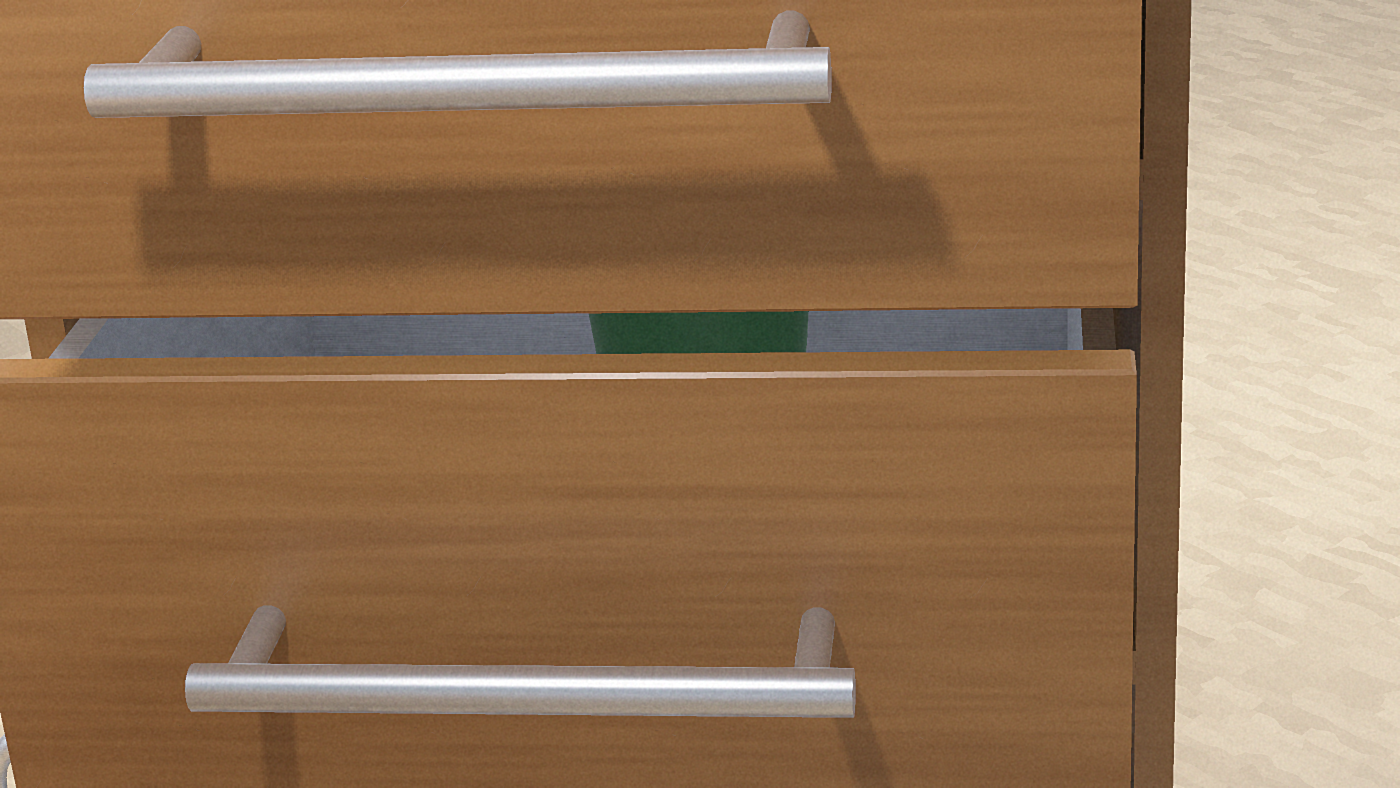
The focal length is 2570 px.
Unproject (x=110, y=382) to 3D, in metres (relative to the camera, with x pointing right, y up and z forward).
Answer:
(-0.135, 0.003, 0.587)

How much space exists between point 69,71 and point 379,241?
7.6cm

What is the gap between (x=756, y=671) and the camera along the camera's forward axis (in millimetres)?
566

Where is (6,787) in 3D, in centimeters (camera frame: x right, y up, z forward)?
(-30.0, -17.0, 111.1)

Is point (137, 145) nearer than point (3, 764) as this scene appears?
Yes

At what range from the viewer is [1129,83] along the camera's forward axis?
531 mm

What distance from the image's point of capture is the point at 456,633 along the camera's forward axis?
60.6cm

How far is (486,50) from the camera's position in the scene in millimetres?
543

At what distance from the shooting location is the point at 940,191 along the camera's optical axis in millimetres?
546

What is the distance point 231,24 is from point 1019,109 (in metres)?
0.17

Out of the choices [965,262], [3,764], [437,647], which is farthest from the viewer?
[3,764]

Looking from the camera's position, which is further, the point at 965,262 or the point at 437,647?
the point at 437,647

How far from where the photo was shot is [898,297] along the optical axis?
558mm

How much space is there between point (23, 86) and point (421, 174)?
0.292ft

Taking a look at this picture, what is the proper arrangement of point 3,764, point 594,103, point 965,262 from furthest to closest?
point 3,764 > point 965,262 > point 594,103

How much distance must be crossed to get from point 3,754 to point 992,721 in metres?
0.62

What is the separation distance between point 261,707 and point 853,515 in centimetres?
14.1

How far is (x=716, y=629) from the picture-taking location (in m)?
0.60

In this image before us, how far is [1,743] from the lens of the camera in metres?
1.10

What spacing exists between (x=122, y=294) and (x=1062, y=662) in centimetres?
23.0

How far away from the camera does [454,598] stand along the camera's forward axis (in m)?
0.60

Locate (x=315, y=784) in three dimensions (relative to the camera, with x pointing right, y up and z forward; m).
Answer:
(-0.094, -0.096, 0.630)
